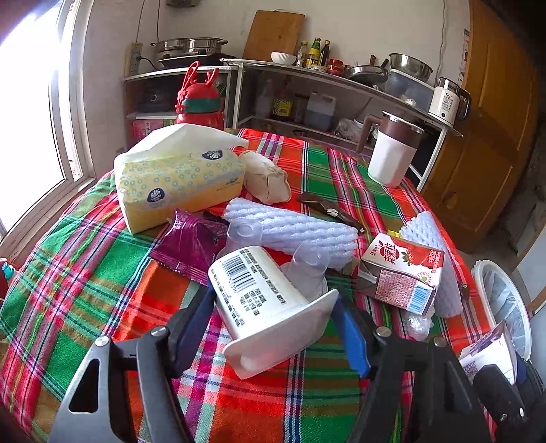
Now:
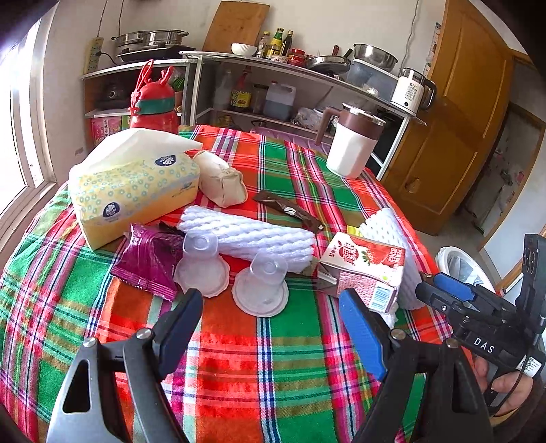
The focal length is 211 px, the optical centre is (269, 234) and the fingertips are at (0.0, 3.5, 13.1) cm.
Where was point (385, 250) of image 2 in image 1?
[425, 252]
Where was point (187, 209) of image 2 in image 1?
[232, 200]
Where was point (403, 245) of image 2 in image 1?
[442, 249]
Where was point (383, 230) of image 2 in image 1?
[423, 234]
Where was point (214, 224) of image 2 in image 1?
[259, 215]
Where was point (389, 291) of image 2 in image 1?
[427, 291]
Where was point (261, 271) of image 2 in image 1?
[303, 261]
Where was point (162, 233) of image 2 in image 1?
[207, 220]
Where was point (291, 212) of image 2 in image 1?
[333, 213]
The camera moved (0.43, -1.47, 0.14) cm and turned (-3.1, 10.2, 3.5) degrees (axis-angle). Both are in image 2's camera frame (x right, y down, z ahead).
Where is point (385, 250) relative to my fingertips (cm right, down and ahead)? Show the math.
Same point in image 1: (425, 252)
Lens distortion: significant, but it mostly cancels in the depth
Corrected for the turn = (425, 252) rotated by (3.1, -10.2, -3.5) degrees = (373, 232)
Parallax in y = 232 - 250 = -18 px
Pixels from centre = 232 - 234 = -2 px
Depth = (focal length × move down - pixels from centre × move ahead) / parallax = (211 × (-1.47) - (-2) × 0.14) / (-18) = (-310.17 - (-0.28)) / (-18) = -309.89 / (-18) = 17.2 cm
Right of the camera ≈ 10.6 cm
Down from the camera ≈ 1.5 cm
From the fingertips = (right, down, depth) - fingertips = (10.6, 1.5, 17.2) - (0.0, 3.5, 13.1) = (10.6, -2.0, 4.1) cm
Would closing now pinch that exact spot? no
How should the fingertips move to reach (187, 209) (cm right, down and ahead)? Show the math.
Same point in image 1: (232, 200)
Lens distortion: small
Corrected for the turn = (232, 200) rotated by (3.1, -10.2, -3.5) degrees = (188, 190)
Parallax in y = 190 - 209 = -19 px
Pixels from centre = 190 - 234 = -44 px
Depth = (focal length × move down - pixels from centre × move ahead) / parallax = (211 × (-1.47) - (-44) × 0.14) / (-19) = (-310.17 - (-6.16)) / (-19) = -304.01 / (-19) = 16.0 cm
Right of the camera ≈ -6.7 cm
Down from the camera ≈ -2.0 cm
From the fingertips = (right, down, depth) - fingertips = (-6.7, -2.0, 16.0) - (0.0, 3.5, 13.1) = (-6.7, -5.5, 2.9) cm
Would closing now pinch that exact spot? no
